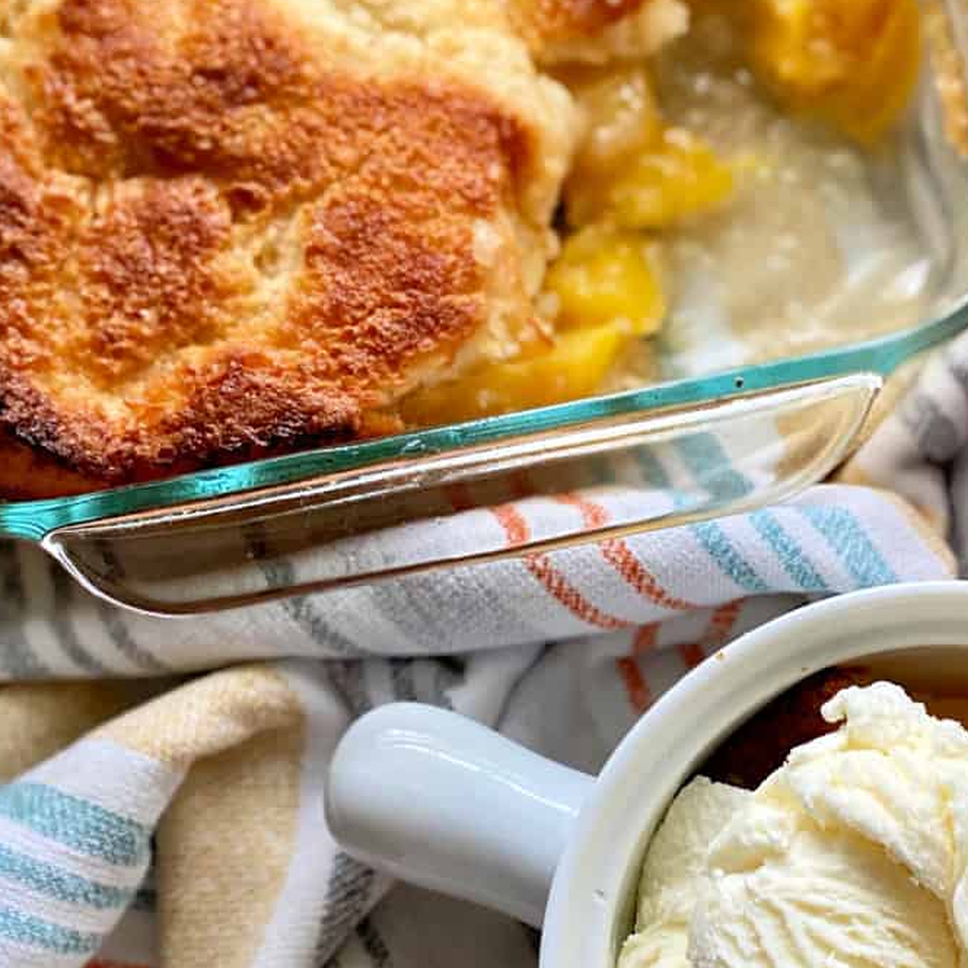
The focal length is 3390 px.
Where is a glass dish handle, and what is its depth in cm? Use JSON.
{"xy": [470, 505], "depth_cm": 57.5}
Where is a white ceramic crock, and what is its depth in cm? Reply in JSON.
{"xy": [591, 892], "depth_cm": 51.3}
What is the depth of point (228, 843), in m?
0.59
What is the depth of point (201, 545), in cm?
56.6
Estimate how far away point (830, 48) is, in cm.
60.8
